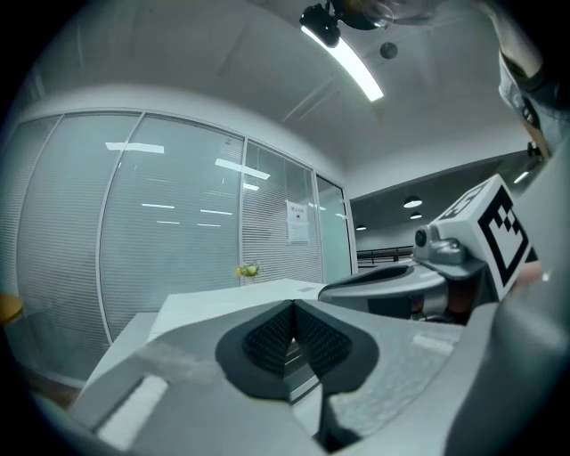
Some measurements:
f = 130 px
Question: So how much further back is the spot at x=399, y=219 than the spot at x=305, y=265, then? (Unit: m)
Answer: About 1.58 meters.

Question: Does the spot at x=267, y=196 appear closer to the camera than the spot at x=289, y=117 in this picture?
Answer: Yes.

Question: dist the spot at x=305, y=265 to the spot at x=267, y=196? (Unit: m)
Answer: About 0.88 meters.

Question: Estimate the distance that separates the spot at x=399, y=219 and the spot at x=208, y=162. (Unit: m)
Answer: About 4.31 meters.

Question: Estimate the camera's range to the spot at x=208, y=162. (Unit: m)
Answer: About 1.03 meters.

